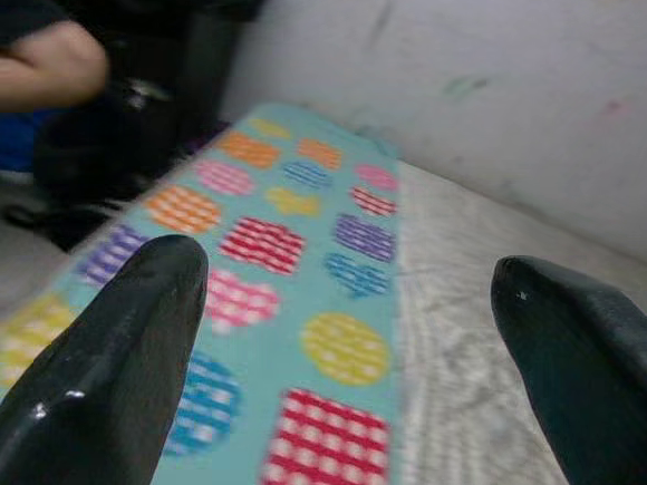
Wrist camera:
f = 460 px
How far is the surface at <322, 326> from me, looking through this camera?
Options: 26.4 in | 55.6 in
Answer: 26.4 in
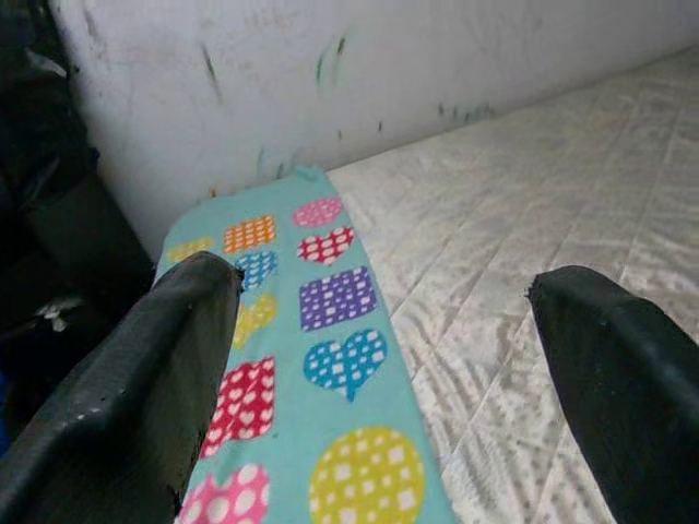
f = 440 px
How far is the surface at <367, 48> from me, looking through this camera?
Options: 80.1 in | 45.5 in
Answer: 45.5 in
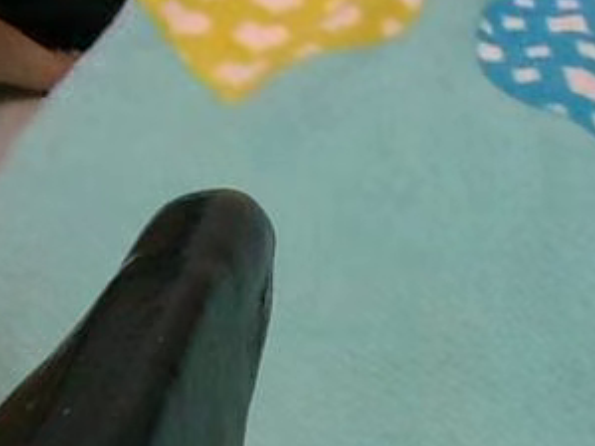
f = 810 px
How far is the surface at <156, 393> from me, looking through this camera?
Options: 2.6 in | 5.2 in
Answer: 2.6 in
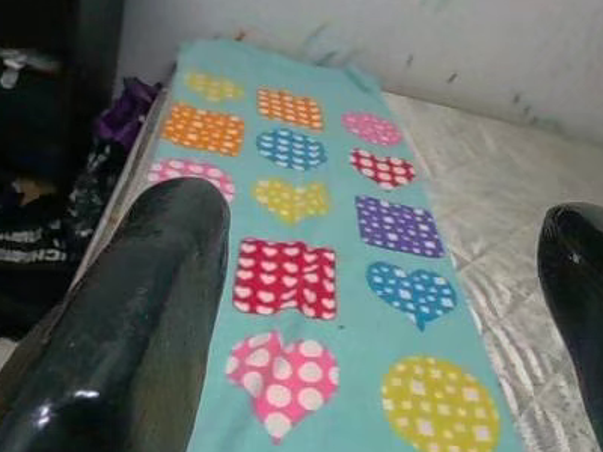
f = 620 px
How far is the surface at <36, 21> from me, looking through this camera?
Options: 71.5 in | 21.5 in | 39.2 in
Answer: 39.2 in
